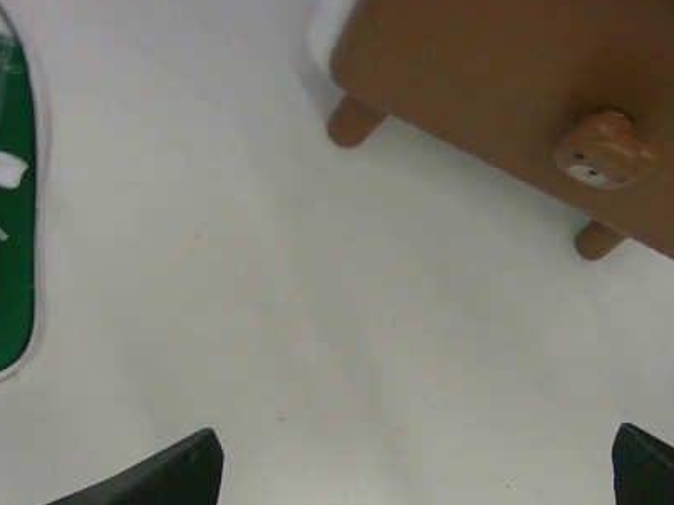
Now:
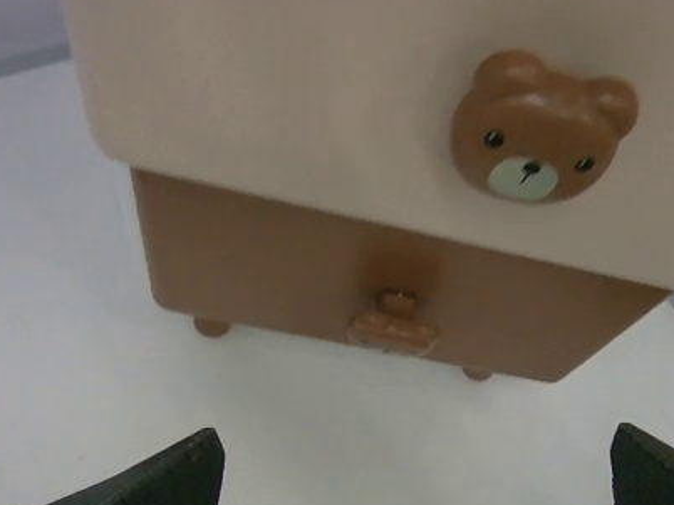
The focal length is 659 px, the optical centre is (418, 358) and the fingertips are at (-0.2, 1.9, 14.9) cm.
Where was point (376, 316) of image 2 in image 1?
[606, 126]
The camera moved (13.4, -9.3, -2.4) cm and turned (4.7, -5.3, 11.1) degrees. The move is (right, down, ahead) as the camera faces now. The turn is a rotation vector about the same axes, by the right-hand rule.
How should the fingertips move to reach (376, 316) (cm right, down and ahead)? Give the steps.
Same point in image 1: (606, 126)
Lens distortion: small
Corrected for the turn = (606, 126) rotated by (-4.7, 5.3, -11.1) degrees = (624, 142)
Disparity in x = 624 − 376 = 248 px
Pixels from centre = 624 − 418 = 206 px
Depth = (focal length × move right − pixels from centre × move ahead) / disparity = (659 × 13.4 − 206 × (-2.4)) / 248 = (8830.6 − (-494.4)) / 248 = 9325 / 248 = 37.6 cm
Right of the camera = (x − centre x) × depth / focal length = (376 − 418) × 37.6 / 659 = -2.4 cm
Down from the camera = (y − centre y) × depth / focal length = (316 − 358) × 37.6 / 659 = -2.4 cm
Offset = (right, down, depth) − fingertips = (-2.4, -2.4, 37.6) − (-0.2, 1.9, 14.9) = (-2.2, -4.3, 22.7) cm
If I closed now, would that point be between the fingertips? no
